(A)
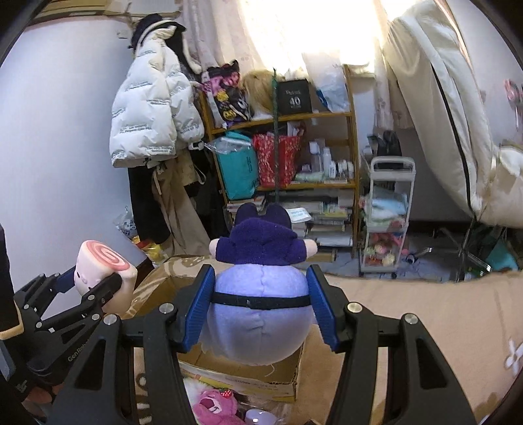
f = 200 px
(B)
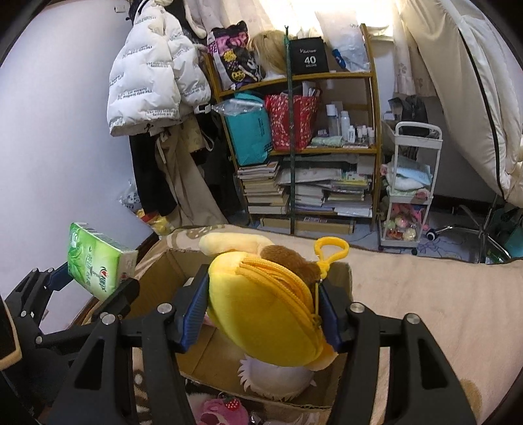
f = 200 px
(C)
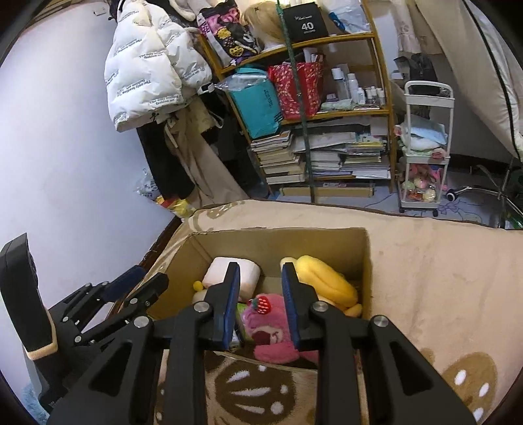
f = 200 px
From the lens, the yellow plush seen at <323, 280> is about 18 centimeters away.
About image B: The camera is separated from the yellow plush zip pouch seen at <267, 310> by 9 centimeters.
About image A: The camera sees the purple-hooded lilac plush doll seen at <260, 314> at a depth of 9 centimeters.
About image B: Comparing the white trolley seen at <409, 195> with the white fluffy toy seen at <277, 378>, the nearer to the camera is the white fluffy toy.
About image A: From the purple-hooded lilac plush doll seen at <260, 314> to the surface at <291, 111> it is 87 centimeters.
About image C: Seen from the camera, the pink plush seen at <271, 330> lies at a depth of 15 centimeters.
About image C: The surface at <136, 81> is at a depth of 49 centimeters.
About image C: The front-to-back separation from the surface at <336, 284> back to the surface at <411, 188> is 53 centimeters.
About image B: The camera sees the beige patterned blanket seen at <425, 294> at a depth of 22 centimeters.
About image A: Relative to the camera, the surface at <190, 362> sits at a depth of 27 centimeters.
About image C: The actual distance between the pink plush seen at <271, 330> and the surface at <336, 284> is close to 8 centimeters.
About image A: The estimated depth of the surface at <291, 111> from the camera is 79 centimeters.
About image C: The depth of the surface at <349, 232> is 20 centimeters.
